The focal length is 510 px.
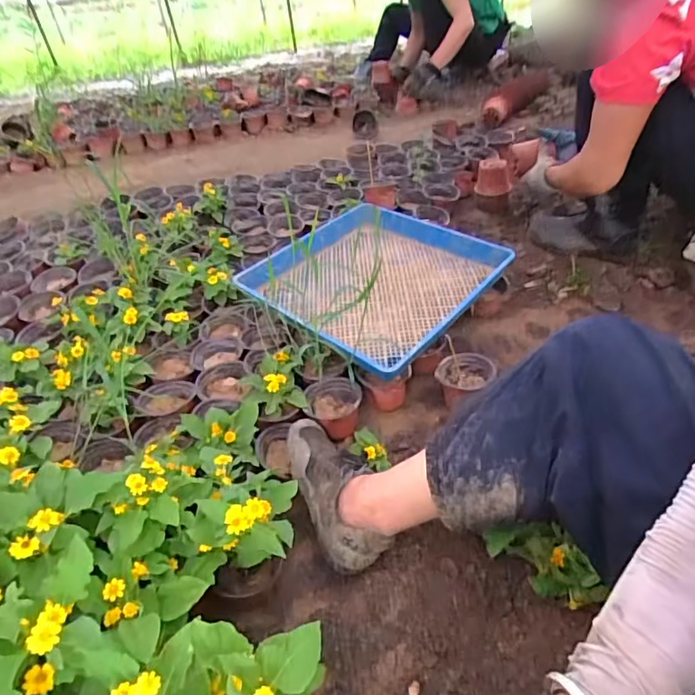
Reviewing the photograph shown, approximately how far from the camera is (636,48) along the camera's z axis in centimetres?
78.5

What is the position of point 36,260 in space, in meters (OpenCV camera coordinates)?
(-0.800, -0.225, 1.360)

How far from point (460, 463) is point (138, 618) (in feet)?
1.217

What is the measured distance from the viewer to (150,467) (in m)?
0.616

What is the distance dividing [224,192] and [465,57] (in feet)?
4.161

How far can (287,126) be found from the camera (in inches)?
83.07

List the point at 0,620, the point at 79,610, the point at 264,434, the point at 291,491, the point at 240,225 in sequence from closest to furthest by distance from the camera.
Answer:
the point at 0,620, the point at 79,610, the point at 291,491, the point at 264,434, the point at 240,225

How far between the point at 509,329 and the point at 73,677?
874mm

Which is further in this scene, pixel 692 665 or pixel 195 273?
pixel 195 273

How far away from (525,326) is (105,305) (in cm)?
86.6

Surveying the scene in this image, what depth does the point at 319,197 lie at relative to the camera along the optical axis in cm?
147.5

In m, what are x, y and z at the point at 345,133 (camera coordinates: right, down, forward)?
(-0.004, -0.821, 1.950)

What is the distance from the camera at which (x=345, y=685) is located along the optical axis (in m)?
0.604

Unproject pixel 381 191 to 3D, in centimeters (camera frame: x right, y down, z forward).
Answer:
(9.4, -41.9, 135.7)

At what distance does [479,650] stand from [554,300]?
28.46 inches

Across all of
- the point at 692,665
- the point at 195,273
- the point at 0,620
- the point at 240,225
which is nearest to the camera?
the point at 692,665

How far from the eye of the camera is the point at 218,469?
667 mm

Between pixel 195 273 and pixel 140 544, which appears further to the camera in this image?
pixel 195 273

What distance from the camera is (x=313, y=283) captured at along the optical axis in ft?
3.482

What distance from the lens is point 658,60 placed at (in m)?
0.792

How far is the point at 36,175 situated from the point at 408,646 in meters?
2.124

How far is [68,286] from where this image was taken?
4.074 ft

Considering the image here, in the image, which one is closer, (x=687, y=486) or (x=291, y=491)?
(x=687, y=486)
